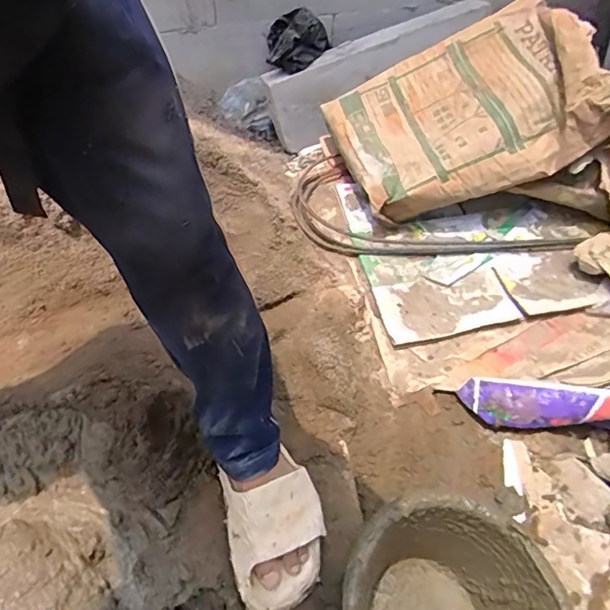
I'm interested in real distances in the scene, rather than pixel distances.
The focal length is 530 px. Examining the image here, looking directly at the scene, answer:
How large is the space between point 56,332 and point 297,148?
2.356 feet

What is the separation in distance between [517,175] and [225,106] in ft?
2.504

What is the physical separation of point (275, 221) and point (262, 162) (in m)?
0.219

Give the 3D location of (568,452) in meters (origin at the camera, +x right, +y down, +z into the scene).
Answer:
(0.425, 0.236, 0.901)

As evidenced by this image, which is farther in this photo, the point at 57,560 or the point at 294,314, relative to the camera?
the point at 294,314

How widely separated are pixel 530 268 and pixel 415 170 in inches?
12.65

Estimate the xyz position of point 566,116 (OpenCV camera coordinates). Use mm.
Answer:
(512, -371, 1032)

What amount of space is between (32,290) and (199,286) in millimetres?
640

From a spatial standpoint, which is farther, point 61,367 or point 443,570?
point 61,367

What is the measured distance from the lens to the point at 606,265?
1.095 metres

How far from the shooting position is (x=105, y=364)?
96.7 centimetres

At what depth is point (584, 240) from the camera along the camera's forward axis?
1.144 m

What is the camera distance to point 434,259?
113.9 centimetres

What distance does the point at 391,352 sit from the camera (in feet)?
3.374

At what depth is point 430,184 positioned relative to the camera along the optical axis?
1.095 metres

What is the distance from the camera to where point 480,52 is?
3.829 ft

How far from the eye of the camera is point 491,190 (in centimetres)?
108.9

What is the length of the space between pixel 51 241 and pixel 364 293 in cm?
63.6

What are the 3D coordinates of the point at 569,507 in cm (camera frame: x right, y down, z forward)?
(40.6, 30.9, 86.4)

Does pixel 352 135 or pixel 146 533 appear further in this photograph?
pixel 352 135

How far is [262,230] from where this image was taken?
43.99 inches

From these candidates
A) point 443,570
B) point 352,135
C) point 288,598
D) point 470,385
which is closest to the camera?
point 288,598

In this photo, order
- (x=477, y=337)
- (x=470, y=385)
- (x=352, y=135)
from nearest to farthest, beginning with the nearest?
(x=470, y=385) → (x=477, y=337) → (x=352, y=135)
